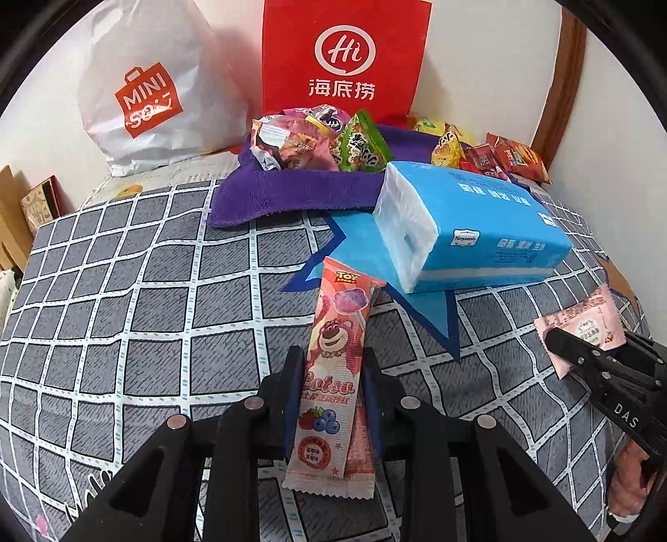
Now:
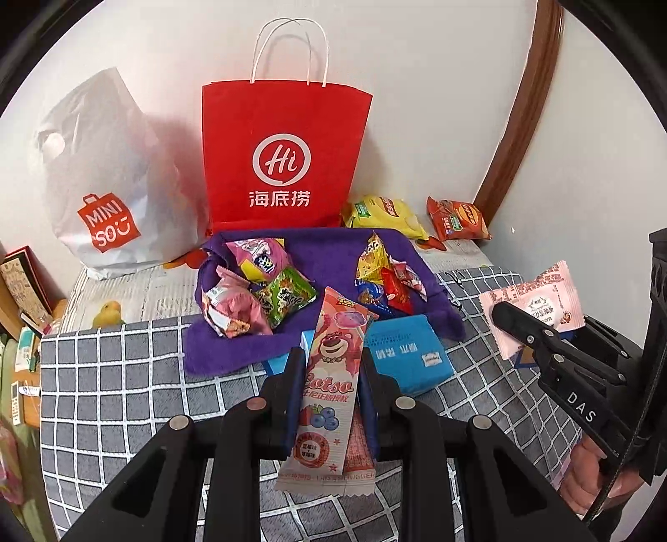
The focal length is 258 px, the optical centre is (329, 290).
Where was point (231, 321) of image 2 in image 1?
[291, 133]
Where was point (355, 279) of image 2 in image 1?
hidden
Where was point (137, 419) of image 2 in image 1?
[118, 289]
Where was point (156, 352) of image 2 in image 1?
[173, 212]
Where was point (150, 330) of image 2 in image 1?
[172, 192]
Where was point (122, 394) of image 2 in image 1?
[111, 262]
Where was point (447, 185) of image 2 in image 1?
[504, 124]
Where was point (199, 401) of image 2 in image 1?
[219, 260]
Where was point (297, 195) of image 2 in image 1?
[361, 87]
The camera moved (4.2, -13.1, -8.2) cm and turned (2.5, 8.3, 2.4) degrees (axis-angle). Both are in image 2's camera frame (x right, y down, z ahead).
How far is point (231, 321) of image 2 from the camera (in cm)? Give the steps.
In image 1: (291, 133)
Lens distortion: too large to triangulate
Depth ≈ 23.7 cm
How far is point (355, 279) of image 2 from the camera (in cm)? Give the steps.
In image 1: hidden, so can't triangulate
Depth ≈ 39.7 cm
